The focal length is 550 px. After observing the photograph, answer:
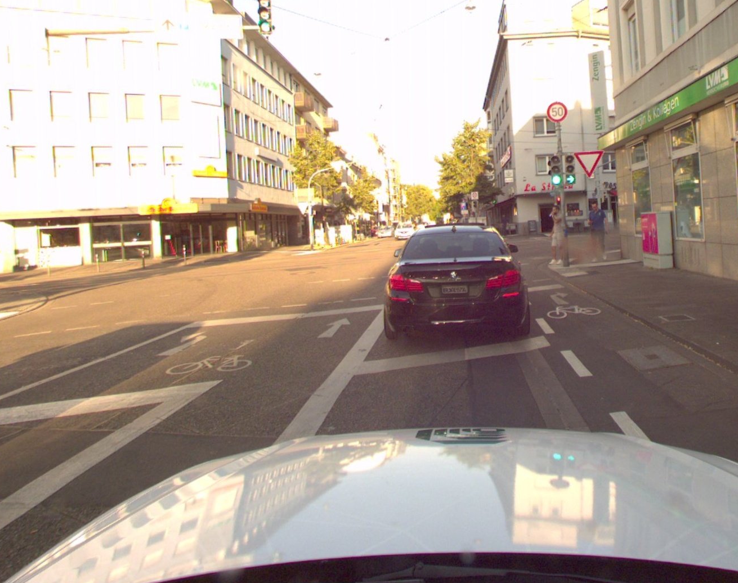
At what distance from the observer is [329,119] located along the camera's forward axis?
6334 centimetres

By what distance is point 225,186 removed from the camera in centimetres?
3595

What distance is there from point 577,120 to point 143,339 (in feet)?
133

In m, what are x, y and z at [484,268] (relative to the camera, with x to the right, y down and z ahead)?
(1.35, -0.27, 6.15)

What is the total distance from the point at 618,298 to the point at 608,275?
11.6ft

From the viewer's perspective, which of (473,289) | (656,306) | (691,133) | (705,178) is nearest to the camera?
(473,289)

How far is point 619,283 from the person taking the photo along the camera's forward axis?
10.2 m

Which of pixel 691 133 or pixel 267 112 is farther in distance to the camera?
pixel 267 112

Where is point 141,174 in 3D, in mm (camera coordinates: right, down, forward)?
(-13027, -6906, 33788)

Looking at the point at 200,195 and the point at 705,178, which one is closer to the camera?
the point at 705,178

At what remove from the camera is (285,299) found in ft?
39.2

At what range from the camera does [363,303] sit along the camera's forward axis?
1074cm

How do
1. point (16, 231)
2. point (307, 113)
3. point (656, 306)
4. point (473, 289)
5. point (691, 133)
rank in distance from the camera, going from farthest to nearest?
point (307, 113) > point (16, 231) > point (691, 133) > point (656, 306) > point (473, 289)

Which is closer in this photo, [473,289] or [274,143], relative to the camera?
[473,289]

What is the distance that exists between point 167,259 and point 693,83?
31.0 m

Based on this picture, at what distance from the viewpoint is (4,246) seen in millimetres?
32405

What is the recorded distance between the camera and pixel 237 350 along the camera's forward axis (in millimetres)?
7369

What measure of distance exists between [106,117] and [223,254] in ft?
40.6

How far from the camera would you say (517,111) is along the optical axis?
4151 cm

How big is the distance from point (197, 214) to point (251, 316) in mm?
28574

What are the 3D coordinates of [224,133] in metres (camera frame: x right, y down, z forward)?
(-8.99, -10.06, 35.77)

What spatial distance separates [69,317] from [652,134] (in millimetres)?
13451

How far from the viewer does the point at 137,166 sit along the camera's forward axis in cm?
3638
